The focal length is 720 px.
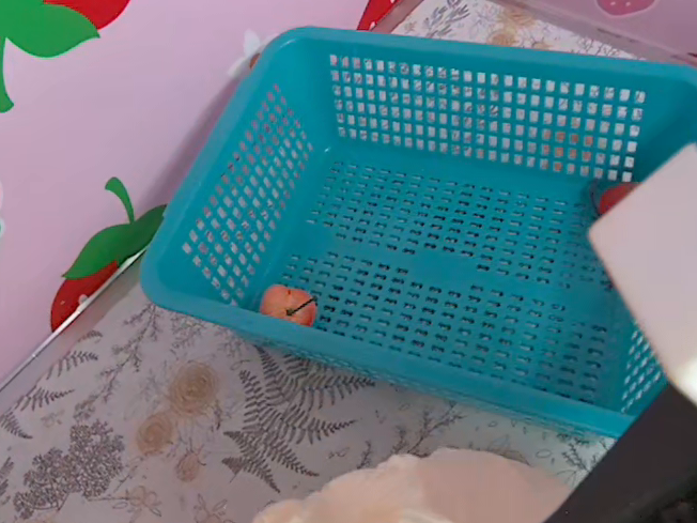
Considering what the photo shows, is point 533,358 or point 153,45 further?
point 153,45

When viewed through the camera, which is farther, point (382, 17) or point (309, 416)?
point (382, 17)

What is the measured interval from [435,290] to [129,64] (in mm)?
298

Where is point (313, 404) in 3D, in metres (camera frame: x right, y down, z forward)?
(-0.026, 0.096, 0.534)

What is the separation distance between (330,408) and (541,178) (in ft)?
0.798

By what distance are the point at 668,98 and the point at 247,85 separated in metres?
0.320

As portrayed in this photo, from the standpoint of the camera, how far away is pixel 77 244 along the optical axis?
611 mm

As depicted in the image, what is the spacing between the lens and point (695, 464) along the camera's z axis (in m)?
0.154

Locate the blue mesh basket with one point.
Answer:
(457, 59)

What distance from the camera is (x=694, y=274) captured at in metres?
0.092

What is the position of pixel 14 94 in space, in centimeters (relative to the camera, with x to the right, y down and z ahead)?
(-24.2, -11.4, 50.9)

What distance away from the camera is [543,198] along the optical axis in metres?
0.584

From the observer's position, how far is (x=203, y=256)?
535 millimetres

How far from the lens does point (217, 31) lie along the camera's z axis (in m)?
0.618

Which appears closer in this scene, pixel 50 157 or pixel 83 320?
pixel 50 157

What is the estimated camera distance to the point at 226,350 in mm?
571

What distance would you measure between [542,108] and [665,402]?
0.420 meters

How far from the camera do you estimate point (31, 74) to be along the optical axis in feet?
1.677
